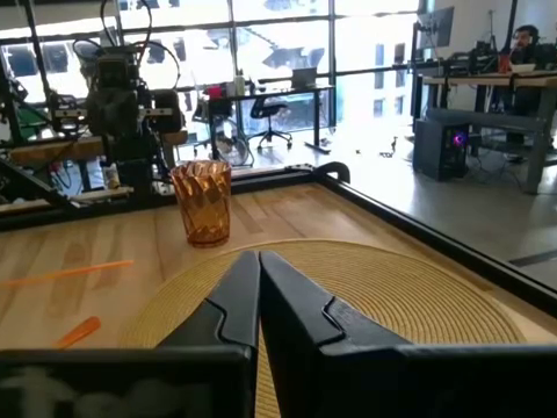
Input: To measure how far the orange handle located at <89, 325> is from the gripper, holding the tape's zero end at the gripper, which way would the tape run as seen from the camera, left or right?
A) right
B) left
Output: B
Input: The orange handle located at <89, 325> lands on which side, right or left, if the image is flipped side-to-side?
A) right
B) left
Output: A
